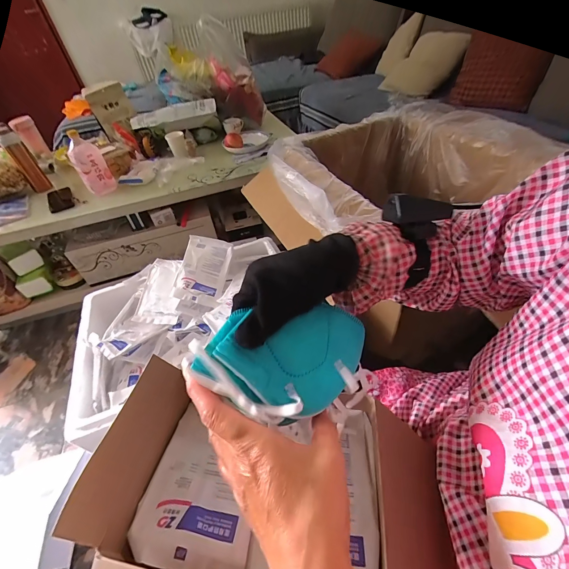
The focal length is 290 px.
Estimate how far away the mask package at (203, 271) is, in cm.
78.2
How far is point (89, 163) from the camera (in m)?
0.97
